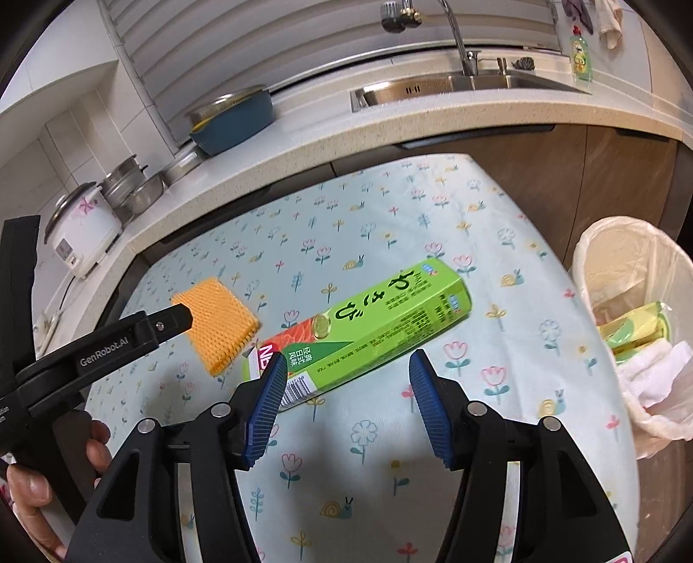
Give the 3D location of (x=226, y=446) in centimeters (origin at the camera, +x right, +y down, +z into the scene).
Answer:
(-3.5, 4.4, 6.2)

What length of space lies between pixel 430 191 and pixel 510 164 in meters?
0.240

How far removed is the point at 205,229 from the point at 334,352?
42.8 centimetres

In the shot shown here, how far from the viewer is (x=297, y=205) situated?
0.367m

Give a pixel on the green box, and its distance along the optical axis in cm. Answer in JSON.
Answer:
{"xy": [368, 323], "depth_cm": 16.4}

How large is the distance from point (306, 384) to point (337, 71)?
969 millimetres

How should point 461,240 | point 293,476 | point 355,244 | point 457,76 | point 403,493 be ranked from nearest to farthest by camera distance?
point 403,493
point 293,476
point 461,240
point 355,244
point 457,76

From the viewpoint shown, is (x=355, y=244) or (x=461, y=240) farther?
(x=355, y=244)

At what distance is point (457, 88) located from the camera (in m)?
0.611

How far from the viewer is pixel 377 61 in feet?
2.141

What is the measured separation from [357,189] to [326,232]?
90 millimetres

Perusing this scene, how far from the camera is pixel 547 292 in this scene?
0.155 metres

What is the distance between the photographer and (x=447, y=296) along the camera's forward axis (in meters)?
0.154

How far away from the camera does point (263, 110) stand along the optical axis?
0.613 meters

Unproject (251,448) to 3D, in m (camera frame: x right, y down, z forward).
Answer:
(-0.028, 0.046, 0.065)

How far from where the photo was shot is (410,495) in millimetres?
111

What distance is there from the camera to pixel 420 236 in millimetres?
238

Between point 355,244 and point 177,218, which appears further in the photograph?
point 177,218
